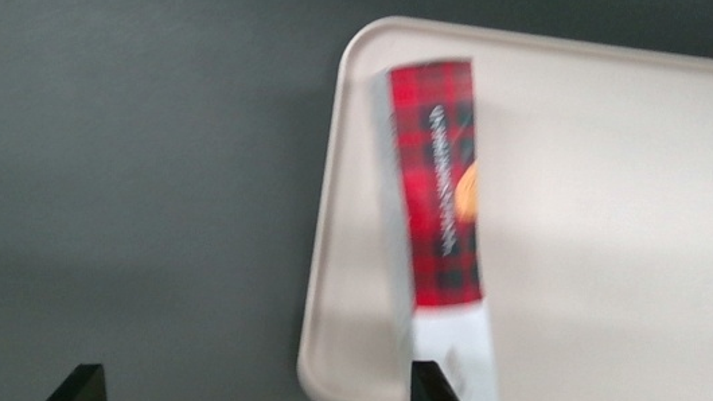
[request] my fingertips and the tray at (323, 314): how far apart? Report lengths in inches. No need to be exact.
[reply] It measures 8 inches.
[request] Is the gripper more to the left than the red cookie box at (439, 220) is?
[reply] Yep
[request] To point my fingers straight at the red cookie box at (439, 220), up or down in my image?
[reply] Up, in the camera frame.
